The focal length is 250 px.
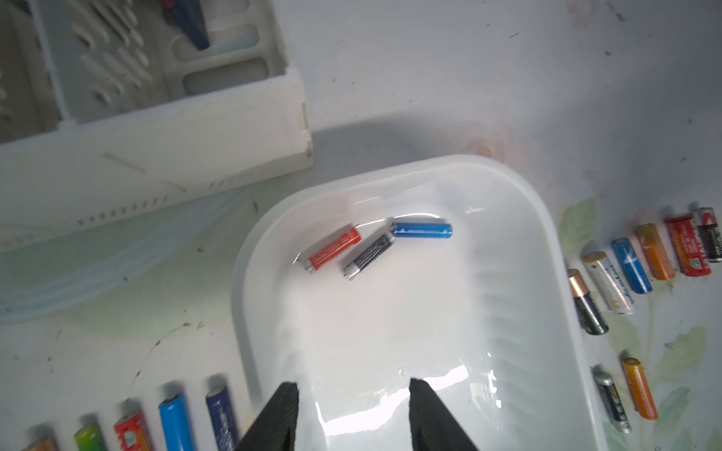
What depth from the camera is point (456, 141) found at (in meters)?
0.196

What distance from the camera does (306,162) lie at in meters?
0.172

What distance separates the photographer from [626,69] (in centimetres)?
22.1

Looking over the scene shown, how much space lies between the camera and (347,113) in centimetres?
18.6

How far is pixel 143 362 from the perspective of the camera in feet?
0.526

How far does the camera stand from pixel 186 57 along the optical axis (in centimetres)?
17.4

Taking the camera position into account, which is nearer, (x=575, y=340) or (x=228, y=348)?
(x=575, y=340)

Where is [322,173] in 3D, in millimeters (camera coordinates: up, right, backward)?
(34, -28, -181)

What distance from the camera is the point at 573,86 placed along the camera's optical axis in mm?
213

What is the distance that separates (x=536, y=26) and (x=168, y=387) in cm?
36.9

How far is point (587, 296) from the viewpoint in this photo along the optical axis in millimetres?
194

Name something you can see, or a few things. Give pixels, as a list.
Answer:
- box (517, 281)

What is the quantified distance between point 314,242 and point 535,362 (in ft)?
0.510

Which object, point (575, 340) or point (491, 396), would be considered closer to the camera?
point (575, 340)

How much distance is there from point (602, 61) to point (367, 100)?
19.8 centimetres

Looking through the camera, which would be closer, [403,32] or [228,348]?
[228,348]

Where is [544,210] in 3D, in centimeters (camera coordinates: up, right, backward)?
(0.7, 9.3, -13.2)

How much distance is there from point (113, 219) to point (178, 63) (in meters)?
0.106
